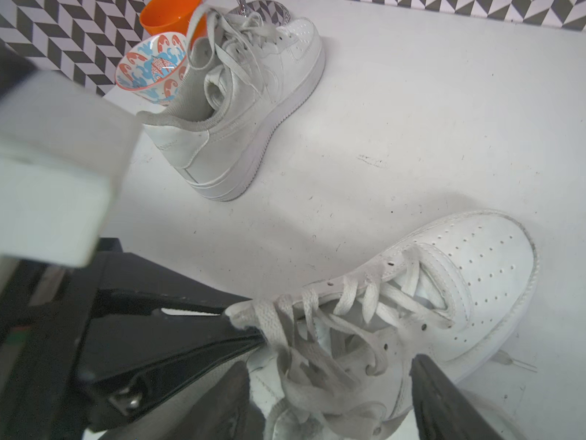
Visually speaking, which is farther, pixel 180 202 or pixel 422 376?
pixel 180 202

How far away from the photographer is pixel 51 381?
7.9 cm

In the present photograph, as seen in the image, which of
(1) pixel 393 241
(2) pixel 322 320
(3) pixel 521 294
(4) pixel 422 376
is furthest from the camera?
(1) pixel 393 241

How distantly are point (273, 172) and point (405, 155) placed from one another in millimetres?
159

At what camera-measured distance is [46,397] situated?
0.250ft

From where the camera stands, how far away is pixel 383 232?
0.246m

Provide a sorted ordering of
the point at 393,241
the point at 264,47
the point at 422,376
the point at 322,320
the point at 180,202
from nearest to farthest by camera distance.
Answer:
the point at 422,376
the point at 322,320
the point at 393,241
the point at 264,47
the point at 180,202

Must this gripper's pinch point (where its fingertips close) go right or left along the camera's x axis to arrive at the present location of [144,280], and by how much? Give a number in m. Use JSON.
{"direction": "left", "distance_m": 0.077}

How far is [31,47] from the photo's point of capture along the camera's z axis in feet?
1.467

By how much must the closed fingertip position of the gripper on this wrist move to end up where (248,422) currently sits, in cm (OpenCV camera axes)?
(-3.6, 4.8, 3.9)

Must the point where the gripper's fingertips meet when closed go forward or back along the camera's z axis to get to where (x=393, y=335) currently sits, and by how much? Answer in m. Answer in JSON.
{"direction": "forward", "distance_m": 0.041}

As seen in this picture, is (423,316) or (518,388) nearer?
(423,316)

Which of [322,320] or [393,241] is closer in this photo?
[322,320]

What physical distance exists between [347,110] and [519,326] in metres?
0.286

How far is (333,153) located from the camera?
0.997 feet

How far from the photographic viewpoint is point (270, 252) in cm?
26.3

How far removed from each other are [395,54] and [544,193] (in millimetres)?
266

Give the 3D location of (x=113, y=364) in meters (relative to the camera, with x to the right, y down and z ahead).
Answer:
(-0.063, 0.047, 0.090)

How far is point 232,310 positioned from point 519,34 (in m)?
0.504

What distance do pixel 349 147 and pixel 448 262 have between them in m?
0.189

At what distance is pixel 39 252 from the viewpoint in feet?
0.186

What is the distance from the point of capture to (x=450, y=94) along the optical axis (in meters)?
0.311

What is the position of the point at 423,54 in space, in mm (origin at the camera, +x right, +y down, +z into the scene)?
(193, -226, 355)

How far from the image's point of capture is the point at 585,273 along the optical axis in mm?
192

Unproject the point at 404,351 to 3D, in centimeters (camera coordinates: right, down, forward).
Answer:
(6.4, 7.1, 13.5)

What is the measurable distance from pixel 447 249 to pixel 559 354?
0.439 ft

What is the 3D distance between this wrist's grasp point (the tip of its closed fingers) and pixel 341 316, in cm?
4.2
